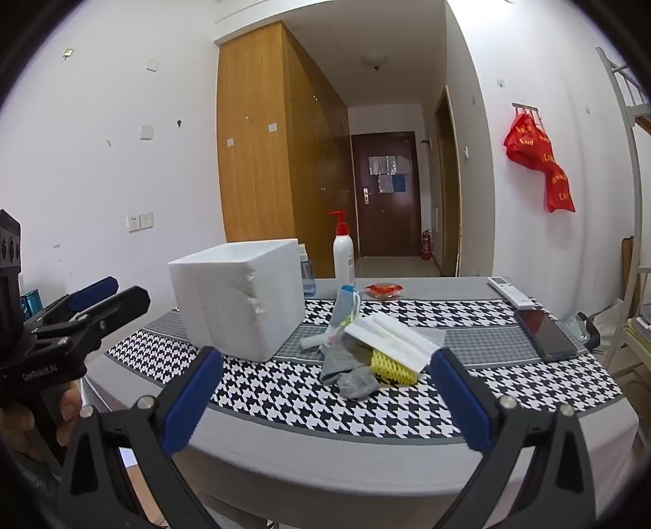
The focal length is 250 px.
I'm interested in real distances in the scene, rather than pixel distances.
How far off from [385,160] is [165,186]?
3.346 m

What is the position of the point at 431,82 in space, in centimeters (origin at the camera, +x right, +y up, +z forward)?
(126.0, 231.7, 210.1)

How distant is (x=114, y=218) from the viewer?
0.890 meters

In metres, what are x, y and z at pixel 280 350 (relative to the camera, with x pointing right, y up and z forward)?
(-0.076, -0.121, 0.396)

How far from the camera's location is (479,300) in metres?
0.487

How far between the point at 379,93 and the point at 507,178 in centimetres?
277.4

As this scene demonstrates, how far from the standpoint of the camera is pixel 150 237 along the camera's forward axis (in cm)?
113.4

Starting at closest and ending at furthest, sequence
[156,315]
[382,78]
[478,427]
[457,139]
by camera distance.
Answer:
[478,427]
[156,315]
[457,139]
[382,78]

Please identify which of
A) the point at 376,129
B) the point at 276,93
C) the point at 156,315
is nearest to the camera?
the point at 156,315

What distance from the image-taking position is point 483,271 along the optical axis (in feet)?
4.711

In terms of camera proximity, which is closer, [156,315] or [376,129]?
[156,315]

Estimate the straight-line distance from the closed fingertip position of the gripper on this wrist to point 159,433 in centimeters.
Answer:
9.3

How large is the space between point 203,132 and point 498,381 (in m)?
2.011

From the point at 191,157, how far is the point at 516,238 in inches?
84.11

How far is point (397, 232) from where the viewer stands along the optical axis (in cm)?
391.5

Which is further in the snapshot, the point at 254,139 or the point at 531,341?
the point at 254,139

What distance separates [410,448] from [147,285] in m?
1.426

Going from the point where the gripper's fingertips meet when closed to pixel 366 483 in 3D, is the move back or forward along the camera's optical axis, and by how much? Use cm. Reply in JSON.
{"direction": "forward", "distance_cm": 3.3}

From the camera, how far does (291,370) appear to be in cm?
34.0

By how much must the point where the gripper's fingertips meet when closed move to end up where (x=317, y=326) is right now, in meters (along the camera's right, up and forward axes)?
(-0.016, -0.057, 0.340)

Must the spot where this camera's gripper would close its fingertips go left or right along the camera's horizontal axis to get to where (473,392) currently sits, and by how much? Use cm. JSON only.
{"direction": "right", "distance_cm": 5.1}

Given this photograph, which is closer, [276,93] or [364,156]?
[276,93]

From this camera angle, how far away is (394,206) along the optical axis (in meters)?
3.803

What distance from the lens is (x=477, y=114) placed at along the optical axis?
112.8cm

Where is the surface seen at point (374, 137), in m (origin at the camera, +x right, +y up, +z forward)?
(0.791, 2.253, 3.526)

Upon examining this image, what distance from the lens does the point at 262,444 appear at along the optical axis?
21.3cm

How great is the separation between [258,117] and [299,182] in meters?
0.581
